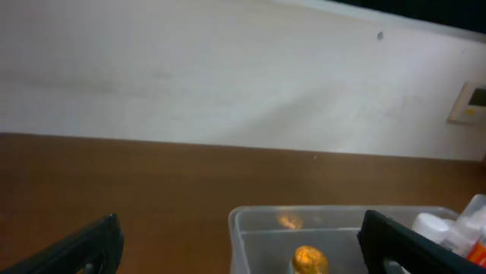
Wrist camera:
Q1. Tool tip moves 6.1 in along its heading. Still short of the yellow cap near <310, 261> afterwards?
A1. No

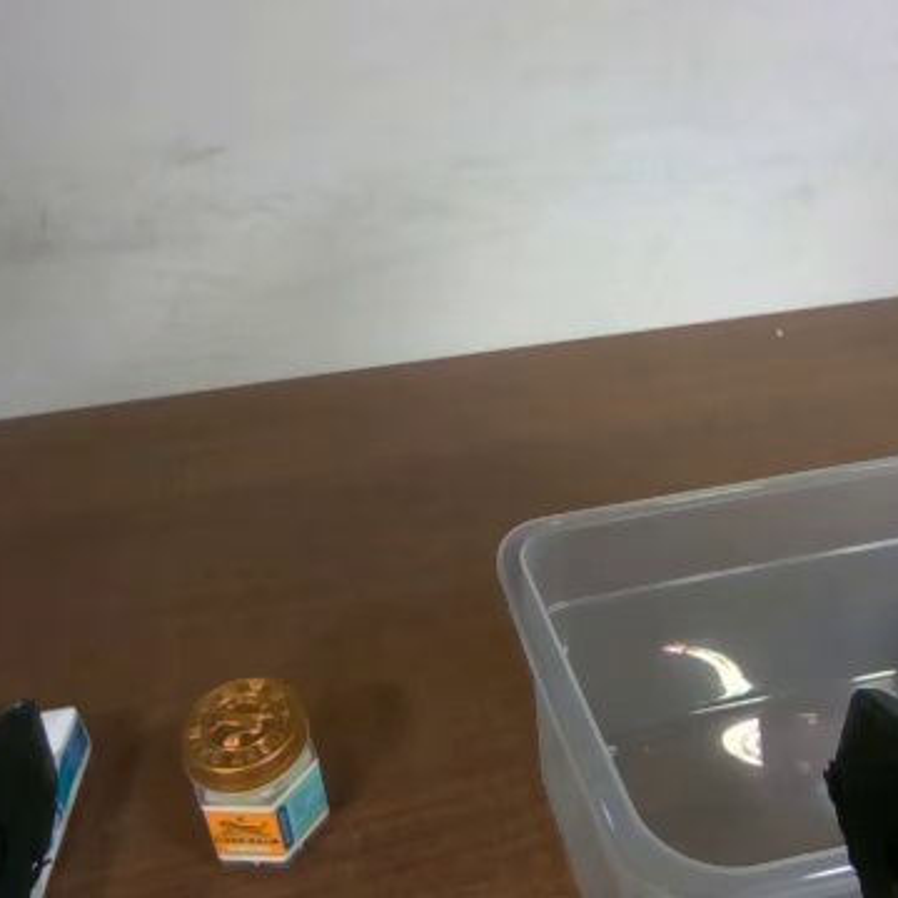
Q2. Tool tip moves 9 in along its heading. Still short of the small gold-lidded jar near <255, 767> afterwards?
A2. No

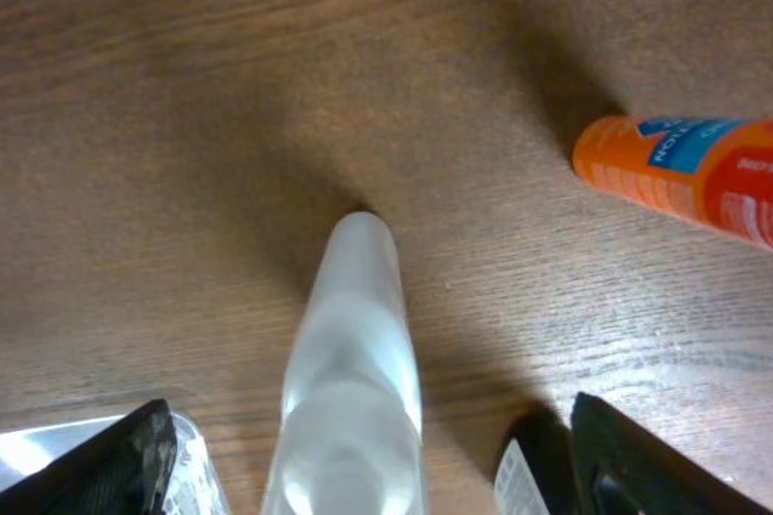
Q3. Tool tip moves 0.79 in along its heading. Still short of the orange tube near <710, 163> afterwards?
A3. Yes

